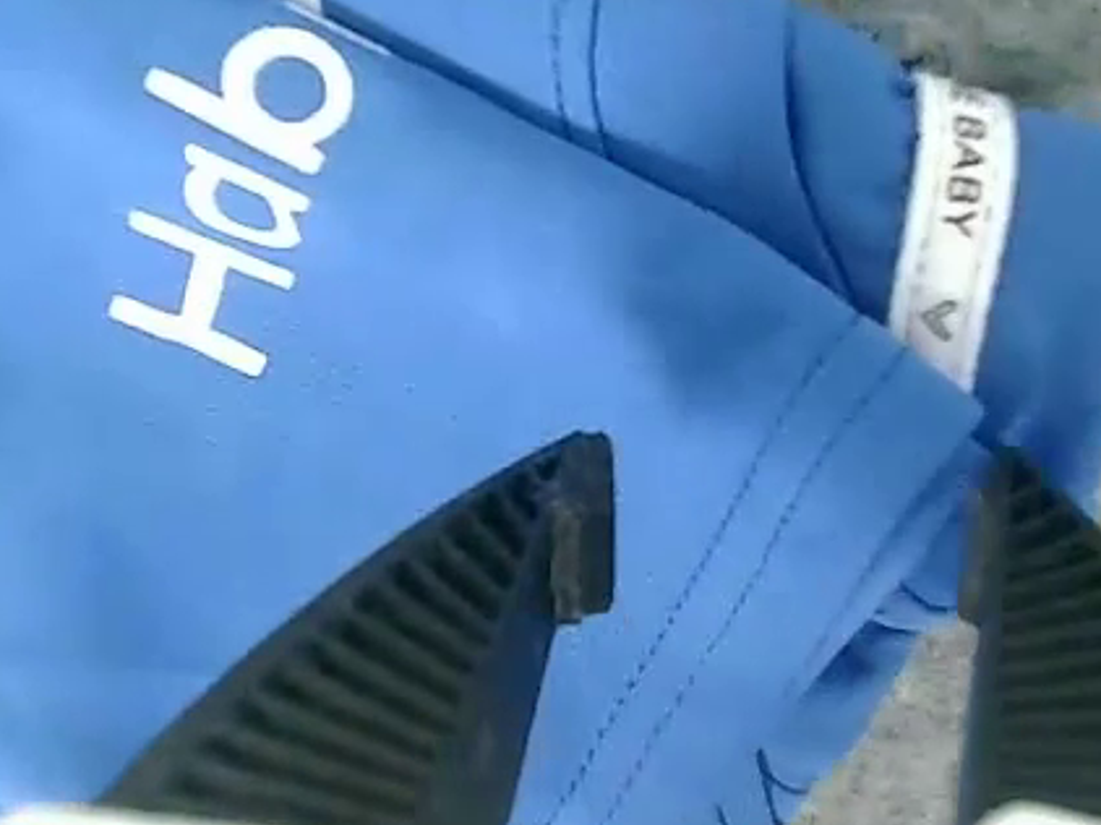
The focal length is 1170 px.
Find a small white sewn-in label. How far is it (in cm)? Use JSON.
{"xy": [964, 176], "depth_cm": 12.7}
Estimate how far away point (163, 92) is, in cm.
12.2
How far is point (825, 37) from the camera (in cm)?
12.5
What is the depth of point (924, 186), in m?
0.126
